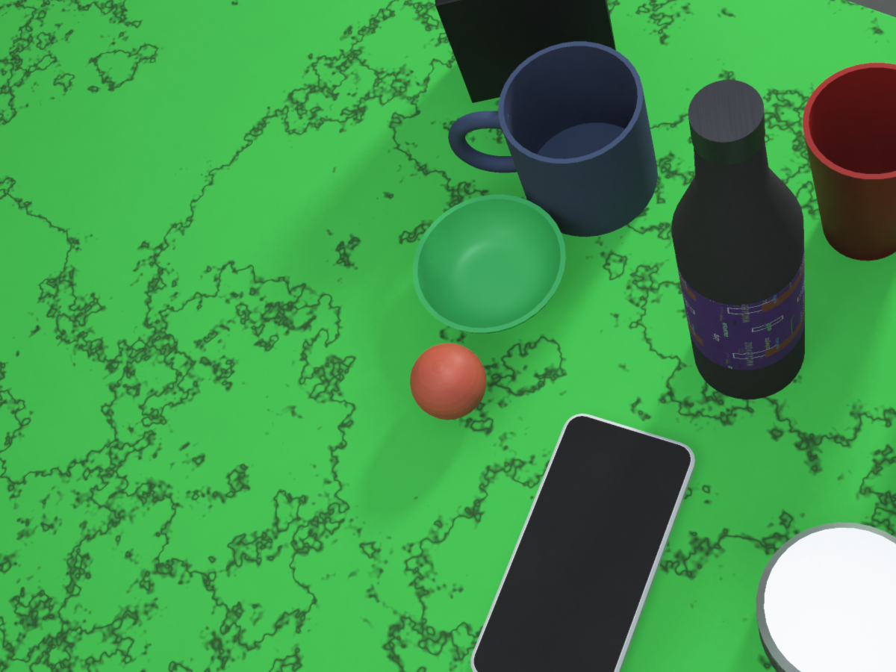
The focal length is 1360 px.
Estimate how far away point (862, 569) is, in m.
0.65
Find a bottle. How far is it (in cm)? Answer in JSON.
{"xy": [739, 250], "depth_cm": 60.2}
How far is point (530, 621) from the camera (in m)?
0.70
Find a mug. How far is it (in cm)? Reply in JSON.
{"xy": [572, 122], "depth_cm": 83.0}
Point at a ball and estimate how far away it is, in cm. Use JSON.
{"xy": [448, 381], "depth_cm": 73.8}
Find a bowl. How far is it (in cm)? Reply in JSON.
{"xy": [489, 263], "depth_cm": 80.6}
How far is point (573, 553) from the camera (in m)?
0.71
